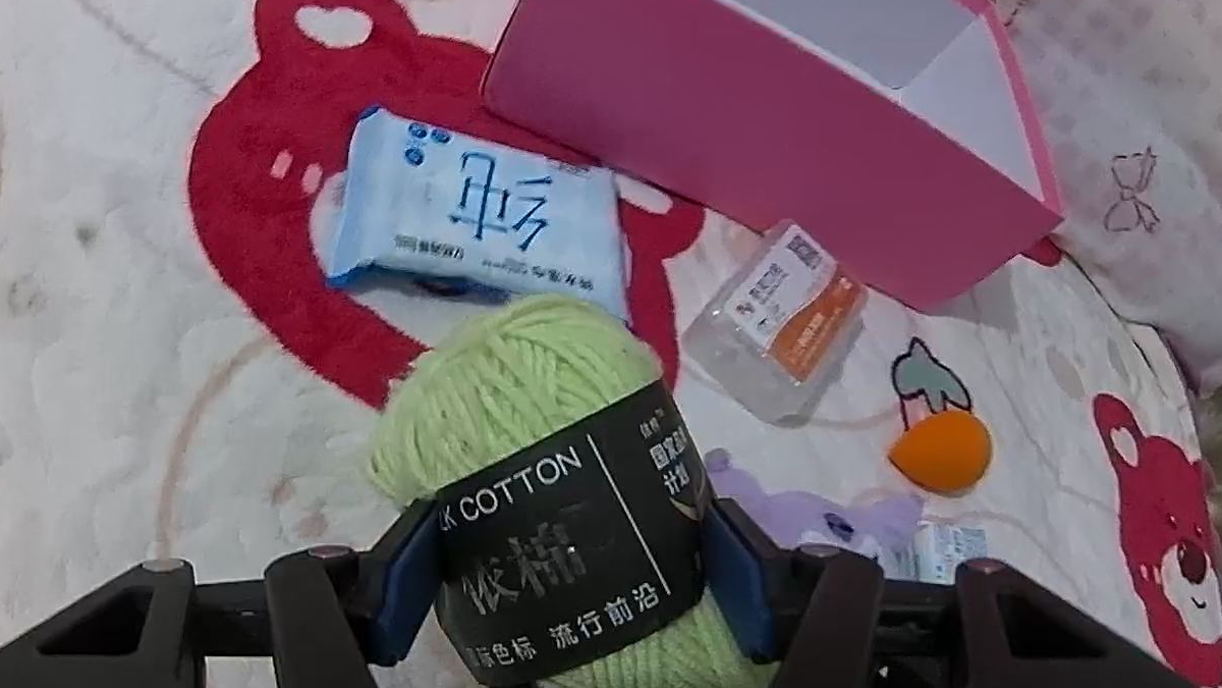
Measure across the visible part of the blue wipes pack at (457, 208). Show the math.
True span: about 11.8 cm
Edges: (344, 195), (621, 228)
Span in pixels = sqrt((621 - 344)^2 + (228 - 195)^2) = 279 px
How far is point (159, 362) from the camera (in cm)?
22.9
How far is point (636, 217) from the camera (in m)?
0.354
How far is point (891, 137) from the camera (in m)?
0.311
